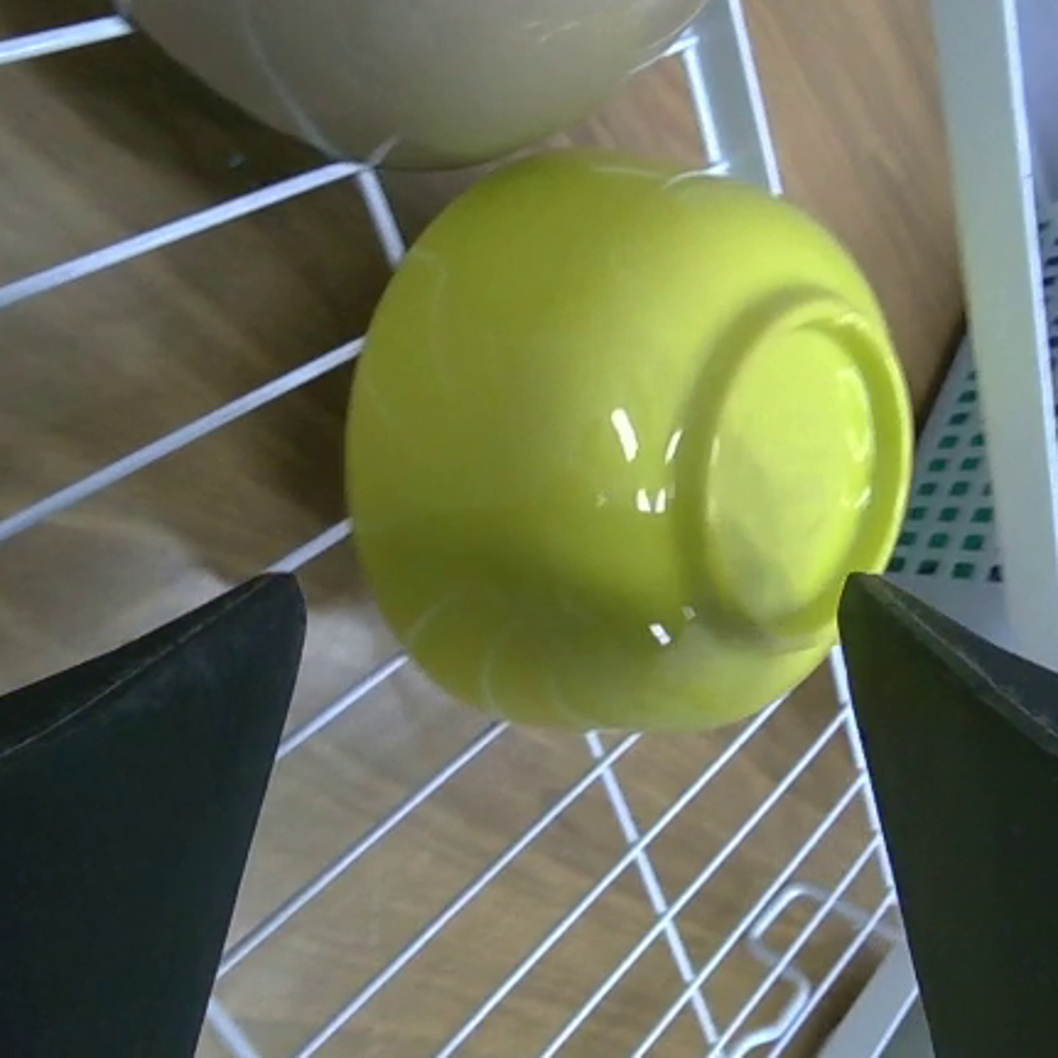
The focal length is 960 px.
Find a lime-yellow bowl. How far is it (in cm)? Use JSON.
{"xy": [632, 425], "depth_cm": 13.8}
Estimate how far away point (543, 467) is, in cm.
13.9
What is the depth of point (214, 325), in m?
0.181
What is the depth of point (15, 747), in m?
0.084
